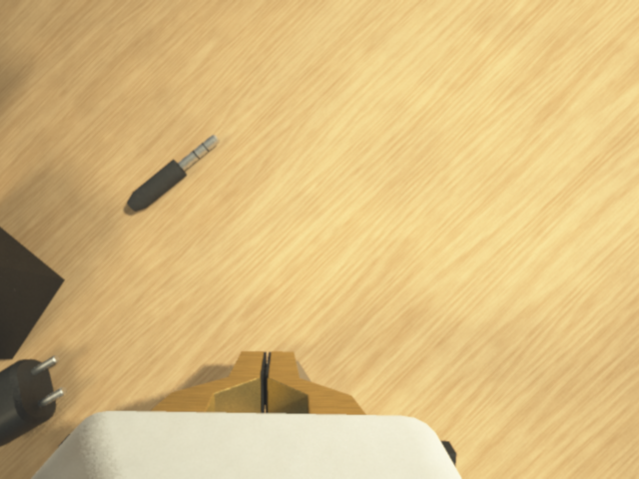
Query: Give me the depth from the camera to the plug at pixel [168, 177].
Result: roughly 22.1 centimetres
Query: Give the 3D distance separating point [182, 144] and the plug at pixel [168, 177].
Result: roughly 3.1 centimetres
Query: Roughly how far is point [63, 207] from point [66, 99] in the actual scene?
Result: roughly 9.3 centimetres
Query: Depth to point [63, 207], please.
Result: roughly 24.4 centimetres
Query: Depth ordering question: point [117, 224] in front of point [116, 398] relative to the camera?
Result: no
